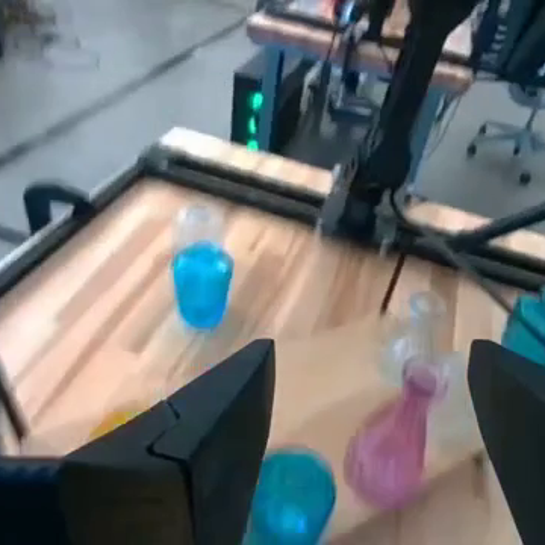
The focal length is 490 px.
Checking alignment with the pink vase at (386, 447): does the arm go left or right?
I'm going with right.
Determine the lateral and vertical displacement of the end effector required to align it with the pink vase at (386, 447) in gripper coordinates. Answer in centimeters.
It's 3.2 centimeters to the right and 21.5 centimeters down.
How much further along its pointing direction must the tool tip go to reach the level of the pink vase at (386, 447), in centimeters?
Around 23.5 centimeters to go.
